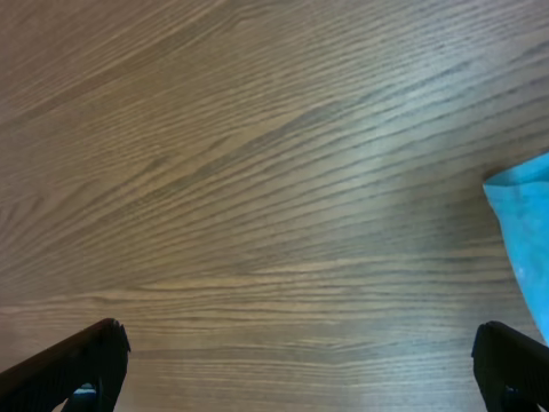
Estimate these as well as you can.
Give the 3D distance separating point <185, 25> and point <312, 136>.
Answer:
About 5.7 inches
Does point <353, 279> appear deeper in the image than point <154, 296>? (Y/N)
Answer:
N
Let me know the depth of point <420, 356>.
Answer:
About 11.1 inches
